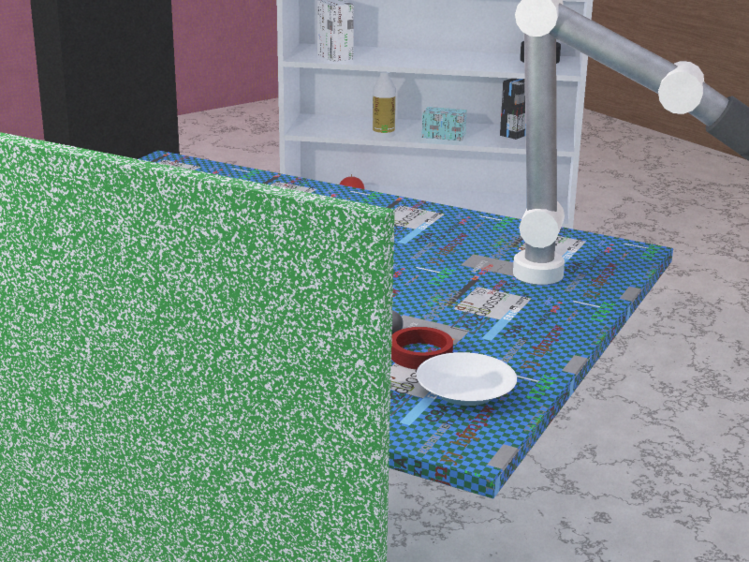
The distance between the lens and the plate @ (466, 377) is 1.74 meters.
Along the depth axis, the spot at (570, 32) lies beyond the spot at (378, 264) by 0.83 meters.
Looking at the spot at (139, 104) and the spot at (546, 520), the one further back is the spot at (139, 104).
